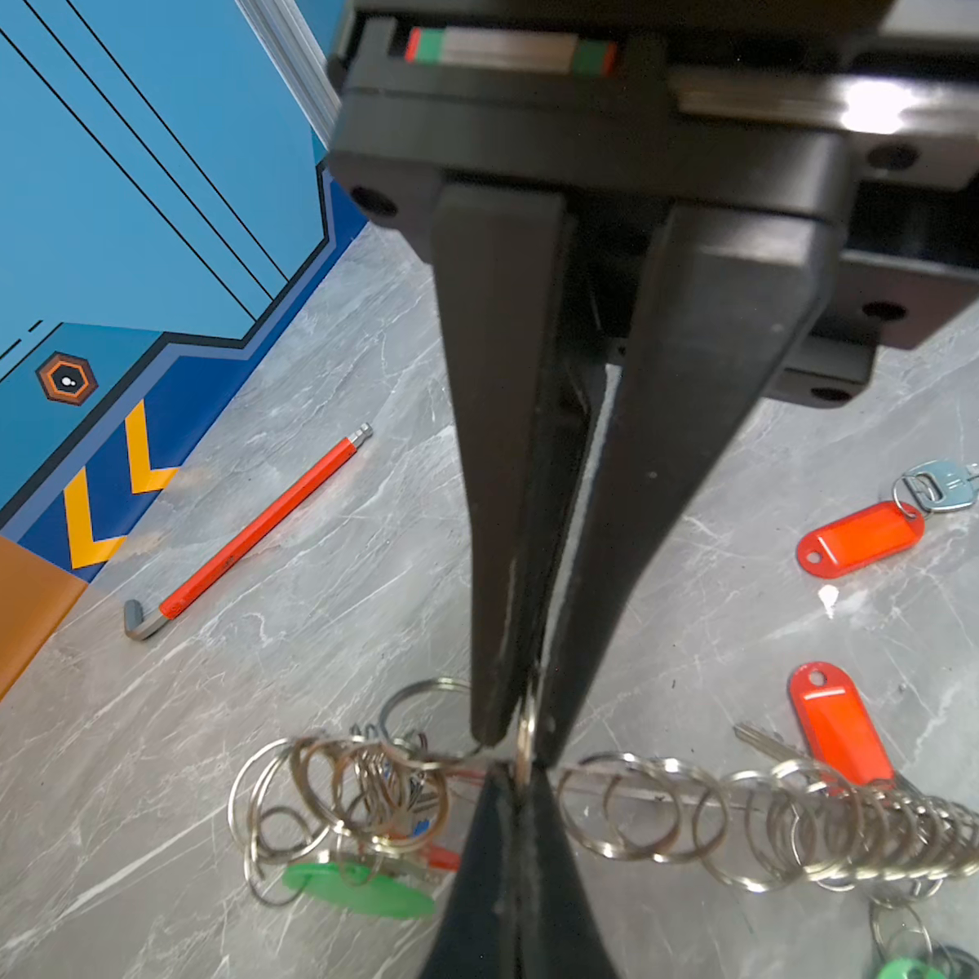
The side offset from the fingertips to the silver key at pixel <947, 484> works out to 183 mm to the right.
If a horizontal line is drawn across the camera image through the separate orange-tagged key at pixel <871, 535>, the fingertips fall below it.
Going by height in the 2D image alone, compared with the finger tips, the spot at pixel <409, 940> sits lower.
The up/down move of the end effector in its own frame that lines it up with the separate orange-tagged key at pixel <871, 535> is 34 mm down.
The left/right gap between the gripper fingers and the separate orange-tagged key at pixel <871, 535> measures 150 mm to the right.
